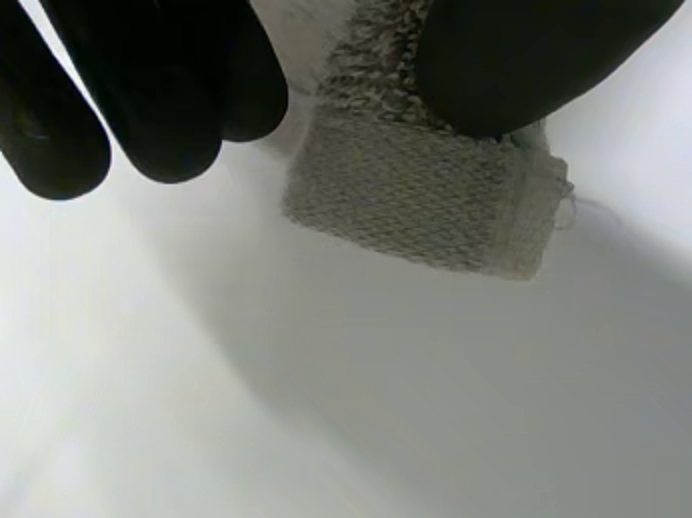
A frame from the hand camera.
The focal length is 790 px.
Which one's further back, the surface at (125, 467) or the surface at (639, 307)? Tell me briefly. Farther: the surface at (125, 467)
Check whether the surface at (229, 213) lies at a greater depth than the surface at (465, 515). Return a boolean. True
camera to the surface at (423, 467) distance pls
Tell me briefly. 19.9 centimetres, roughly.
Please identify which of the surface at (37, 467) and the surface at (511, 393) is nearest the camera. Answer in a sentence. Pretty sure it's the surface at (511, 393).
How far is the surface at (423, 467) located from the surface at (229, 213)? Tell me briefly. Around 9.4 centimetres, point to point.
